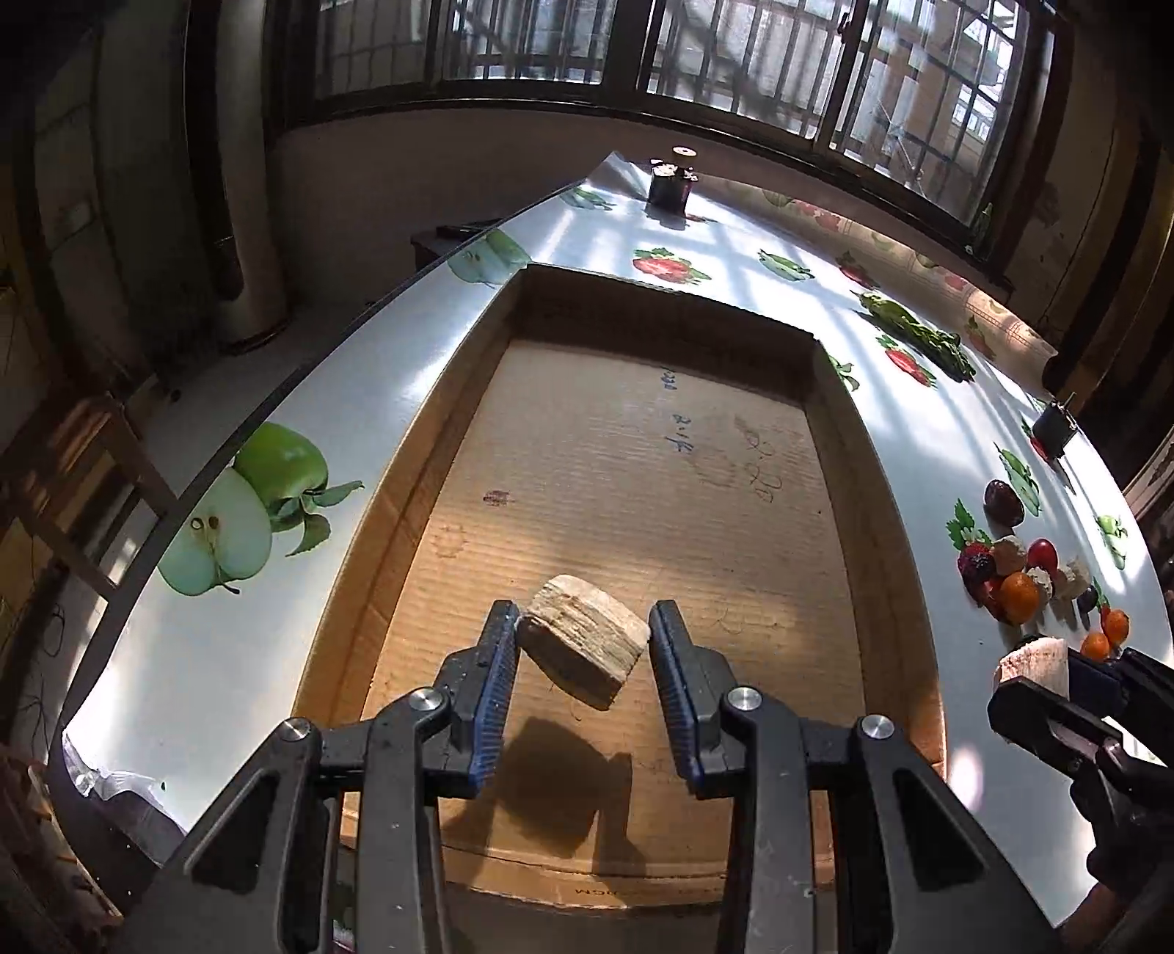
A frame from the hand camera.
Quick check: the beige chunk located at x=580, y=634 wider than 0.02 meters? Reply YES or NO. Answer: YES
